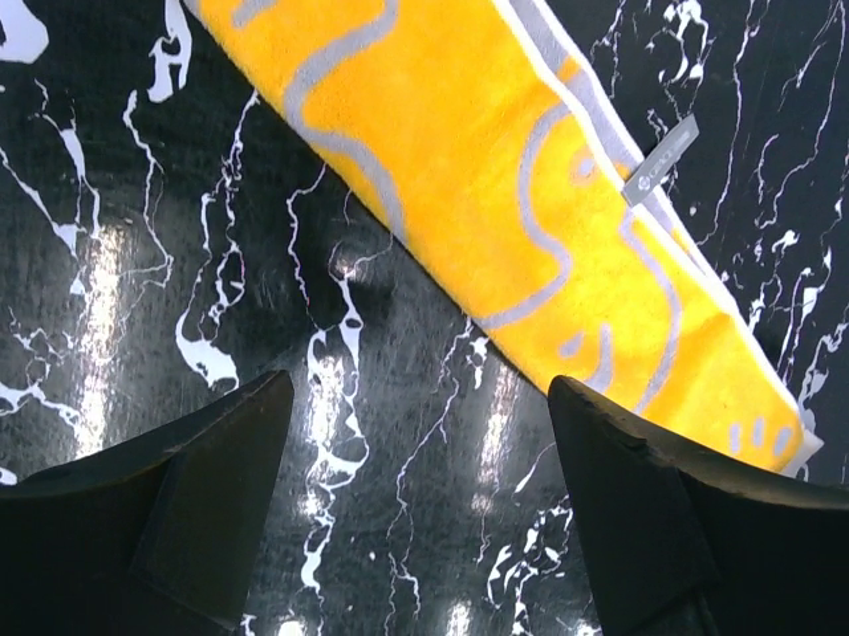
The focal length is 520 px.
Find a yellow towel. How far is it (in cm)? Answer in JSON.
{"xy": [431, 102], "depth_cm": 21.7}
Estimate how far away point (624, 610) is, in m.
0.097
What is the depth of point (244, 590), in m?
0.112
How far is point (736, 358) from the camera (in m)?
0.309
